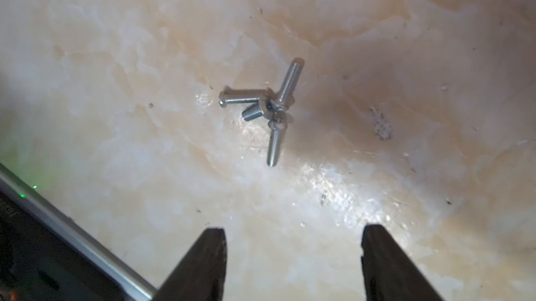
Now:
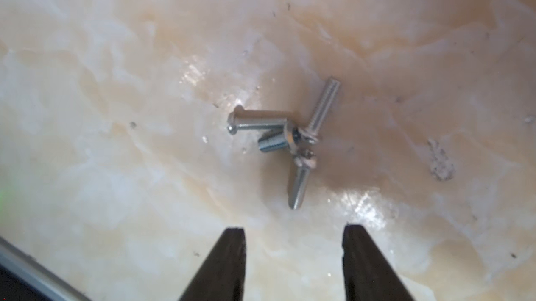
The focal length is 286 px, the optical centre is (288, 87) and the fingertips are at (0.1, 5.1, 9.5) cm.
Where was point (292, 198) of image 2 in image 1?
[269, 158]
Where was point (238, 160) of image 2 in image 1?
[228, 129]
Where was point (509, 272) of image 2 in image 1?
[447, 218]
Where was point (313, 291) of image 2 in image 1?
[291, 240]
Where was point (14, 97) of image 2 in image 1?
[66, 88]
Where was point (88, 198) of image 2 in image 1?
[116, 166]
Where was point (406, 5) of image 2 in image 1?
[344, 6]
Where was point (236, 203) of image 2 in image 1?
[228, 166]
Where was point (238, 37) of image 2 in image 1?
[226, 35]
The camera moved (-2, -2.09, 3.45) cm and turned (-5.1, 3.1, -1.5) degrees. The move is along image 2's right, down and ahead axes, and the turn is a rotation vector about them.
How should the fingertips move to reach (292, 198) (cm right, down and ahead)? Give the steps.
Same point in image 1: (269, 158)
Lens distortion: small
With the camera's turn undone = (269, 158) rotated by (5.1, -3.1, 1.5) degrees = (252, 131)
Disparity in y = 131 - 198 = -67 px
Pixels from centre = 131 - 87 = 44 px
Depth = (focal length * move down - pixels from centre * move ahead) / disparity = (286 * (-2.09) - 44 * 3.45) / (-67) = (-597.74 - 151.8) / (-67) = -749.54 / (-67) = 11.2 cm
Right of the camera ≈ 0.1 cm
Down from the camera ≈ 4.1 cm
From the fingertips = (right, down, depth) - fingertips = (0.1, 4.1, 11.2) - (0.1, 5.1, 9.5) = (0.0, -1.0, 1.7) cm
Between the fingers? no
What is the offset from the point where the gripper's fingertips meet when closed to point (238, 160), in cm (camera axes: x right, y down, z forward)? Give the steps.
Same point in image 1: (228, 129)
Lens distortion: small
With the camera's turn undone = (228, 129) rotated by (5.1, -3.1, 1.5) degrees = (211, 102)
Disparity in y = 102 - 160 = -58 px
Pixels from centre = 102 - 87 = 15 px
Depth = (focal length * move down - pixels from centre * move ahead) / disparity = (286 * (-2.09) - 15 * 3.45) / (-58) = (-597.74 - 51.75) / (-58) = -649.49 / (-58) = 11.2 cm
Right of the camera ≈ -2.0 cm
Down from the camera ≈ 2.7 cm
From the fingertips = (right, down, depth) - fingertips = (-2.0, 2.7, 11.2) - (0.1, 5.1, 9.5) = (-2.1, -2.4, 1.7) cm
Between the fingers? no
